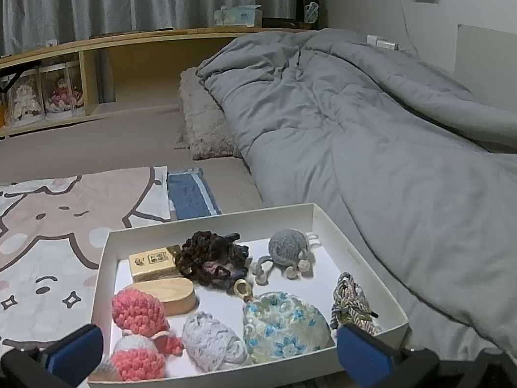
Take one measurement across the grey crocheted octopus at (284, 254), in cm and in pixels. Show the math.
Actual span ≈ 7.2 cm
Edge pixels: (256, 260), (310, 249)
Span in the image = √((310 - 256)² + (260 - 249)²) = 55 px
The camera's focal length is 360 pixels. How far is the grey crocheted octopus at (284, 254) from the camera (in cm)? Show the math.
Depth = focal length × actual span / span in the image = 360 × 7.2 / 55 = 47.1 cm
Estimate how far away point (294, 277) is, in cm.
47.1
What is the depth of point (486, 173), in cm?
41.4
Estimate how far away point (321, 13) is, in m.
1.35
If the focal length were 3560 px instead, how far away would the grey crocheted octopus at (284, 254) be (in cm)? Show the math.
Depth = focal length × actual span / span in the image = 3560 × 7.2 / 55 = 466.0 cm
